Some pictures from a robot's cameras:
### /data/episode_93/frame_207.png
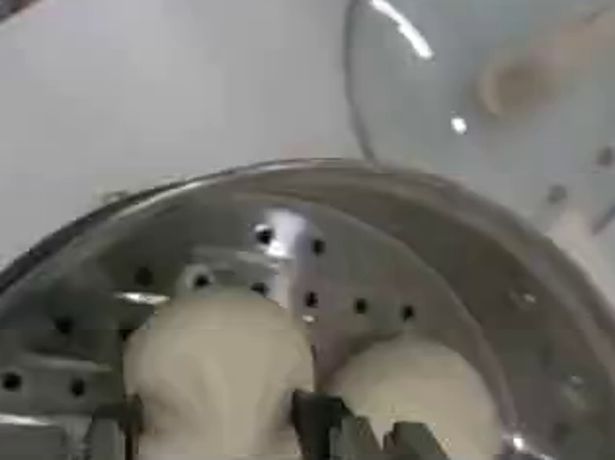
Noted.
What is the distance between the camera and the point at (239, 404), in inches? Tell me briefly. That's 7.1 inches.
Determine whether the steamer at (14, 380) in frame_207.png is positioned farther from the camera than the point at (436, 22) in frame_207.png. No
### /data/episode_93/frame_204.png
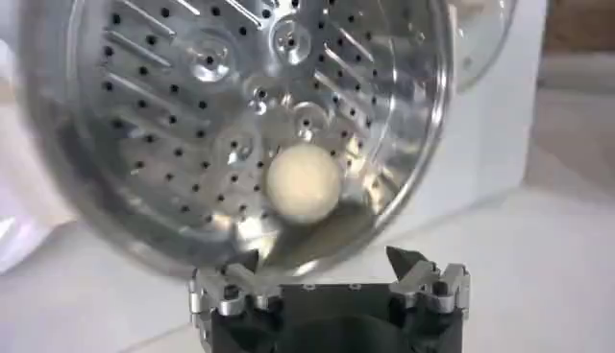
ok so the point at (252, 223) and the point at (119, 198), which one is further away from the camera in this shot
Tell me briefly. The point at (252, 223), by depth.
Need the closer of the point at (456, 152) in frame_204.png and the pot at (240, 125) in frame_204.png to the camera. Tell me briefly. The pot at (240, 125) in frame_204.png is the nearer one.
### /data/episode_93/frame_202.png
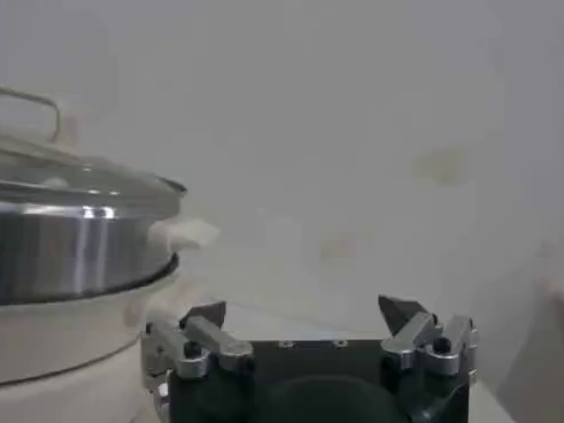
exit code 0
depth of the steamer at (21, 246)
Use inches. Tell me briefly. Depth: 8.8 inches.
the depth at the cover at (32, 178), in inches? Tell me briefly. It's 9.3 inches away.
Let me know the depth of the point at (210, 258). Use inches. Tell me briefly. It's about 26.6 inches away.
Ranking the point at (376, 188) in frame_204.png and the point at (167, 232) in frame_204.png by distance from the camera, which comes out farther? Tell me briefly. The point at (376, 188) in frame_204.png.
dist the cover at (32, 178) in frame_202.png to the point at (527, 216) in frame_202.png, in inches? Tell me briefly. approx 27.7 inches
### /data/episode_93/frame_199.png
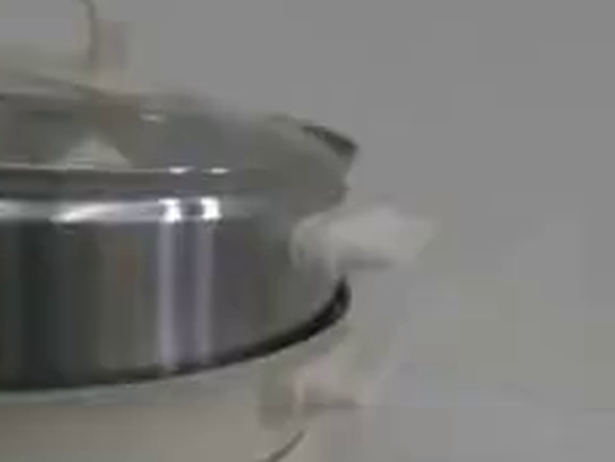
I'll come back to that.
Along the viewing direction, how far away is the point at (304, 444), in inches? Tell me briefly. 15.5 inches from the camera.
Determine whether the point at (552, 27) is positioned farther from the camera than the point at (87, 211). Yes
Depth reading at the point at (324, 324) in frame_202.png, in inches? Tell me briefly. Close to 26.2 inches.
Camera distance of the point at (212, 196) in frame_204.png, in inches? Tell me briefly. Depth: 11.2 inches.
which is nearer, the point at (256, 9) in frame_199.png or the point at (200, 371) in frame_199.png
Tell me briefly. It's the point at (200, 371) in frame_199.png.
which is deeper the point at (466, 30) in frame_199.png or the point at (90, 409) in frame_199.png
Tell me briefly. The point at (466, 30) in frame_199.png, it's more distant.
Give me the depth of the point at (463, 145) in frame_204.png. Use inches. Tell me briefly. 23.9 inches.
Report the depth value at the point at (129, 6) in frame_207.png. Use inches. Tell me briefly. It's about 15.4 inches away.
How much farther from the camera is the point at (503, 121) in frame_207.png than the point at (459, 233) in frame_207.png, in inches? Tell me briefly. Roughly 10.0 inches.
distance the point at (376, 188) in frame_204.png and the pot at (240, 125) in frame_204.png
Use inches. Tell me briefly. It comes to 5.7 inches.
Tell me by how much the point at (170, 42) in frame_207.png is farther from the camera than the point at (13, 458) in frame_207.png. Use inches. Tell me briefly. That's about 7.4 inches.
